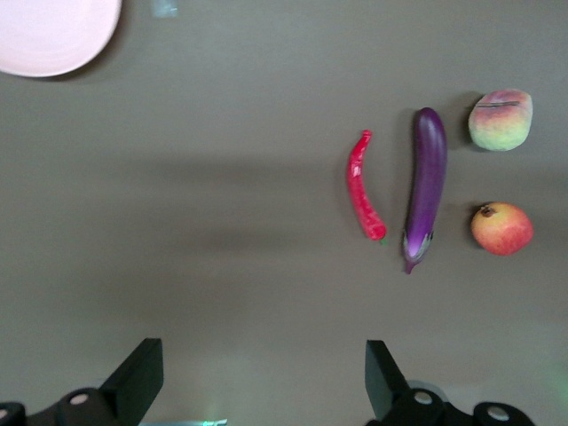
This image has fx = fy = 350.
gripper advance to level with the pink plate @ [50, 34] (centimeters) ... 23.2
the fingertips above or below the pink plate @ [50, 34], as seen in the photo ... below
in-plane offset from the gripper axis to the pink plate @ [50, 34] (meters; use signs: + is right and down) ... [-0.250, -0.243]
